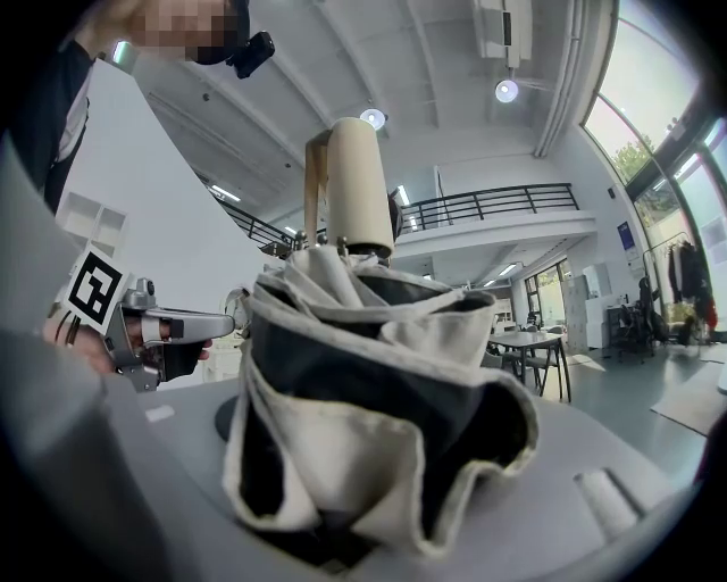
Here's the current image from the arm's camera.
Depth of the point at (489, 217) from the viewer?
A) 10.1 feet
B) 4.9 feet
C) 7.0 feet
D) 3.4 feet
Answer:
A
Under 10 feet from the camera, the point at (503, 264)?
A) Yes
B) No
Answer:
B
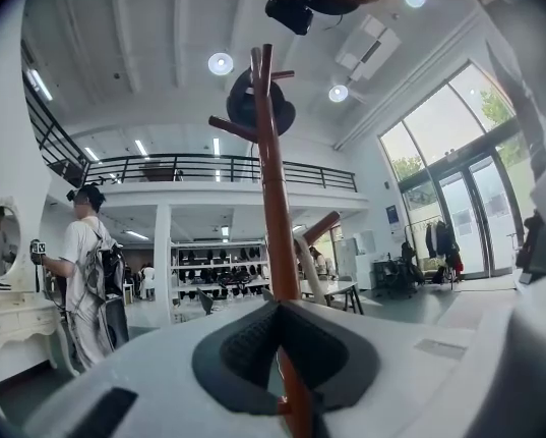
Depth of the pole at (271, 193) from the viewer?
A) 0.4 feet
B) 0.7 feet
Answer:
B
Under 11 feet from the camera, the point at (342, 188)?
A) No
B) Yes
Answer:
A
